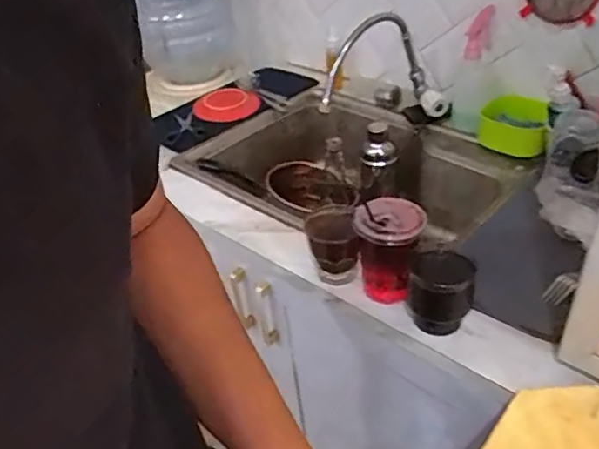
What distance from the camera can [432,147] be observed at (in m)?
1.059

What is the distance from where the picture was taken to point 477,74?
1034mm

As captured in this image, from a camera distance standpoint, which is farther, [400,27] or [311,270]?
[400,27]

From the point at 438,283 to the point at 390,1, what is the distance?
0.709m

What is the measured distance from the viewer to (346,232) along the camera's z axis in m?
0.714

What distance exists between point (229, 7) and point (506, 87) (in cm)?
69.5

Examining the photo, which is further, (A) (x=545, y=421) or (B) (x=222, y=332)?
(A) (x=545, y=421)

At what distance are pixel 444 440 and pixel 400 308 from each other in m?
0.194

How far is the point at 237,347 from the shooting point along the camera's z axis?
39.0 cm

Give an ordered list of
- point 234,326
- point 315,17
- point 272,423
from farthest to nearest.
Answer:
1. point 315,17
2. point 234,326
3. point 272,423

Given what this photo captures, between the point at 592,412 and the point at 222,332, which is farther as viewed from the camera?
the point at 592,412

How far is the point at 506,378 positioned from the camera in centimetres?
62.2

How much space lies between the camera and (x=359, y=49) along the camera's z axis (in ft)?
3.981

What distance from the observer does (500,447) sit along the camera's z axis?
0.557 metres

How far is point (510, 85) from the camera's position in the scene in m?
0.986

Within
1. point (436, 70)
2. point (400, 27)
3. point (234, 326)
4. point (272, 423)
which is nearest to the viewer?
point (272, 423)

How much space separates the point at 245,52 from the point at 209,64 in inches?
3.81

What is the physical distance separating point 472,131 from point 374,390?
20.22 inches

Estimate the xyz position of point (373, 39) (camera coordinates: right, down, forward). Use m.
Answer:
(0.150, -0.378, 1.126)

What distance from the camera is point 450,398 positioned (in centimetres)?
69.2

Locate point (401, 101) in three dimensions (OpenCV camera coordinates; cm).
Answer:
(21.2, -25.5, 114.2)

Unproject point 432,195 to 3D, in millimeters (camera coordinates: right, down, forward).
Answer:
(246, -54, 1019)

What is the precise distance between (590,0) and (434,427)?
0.692m
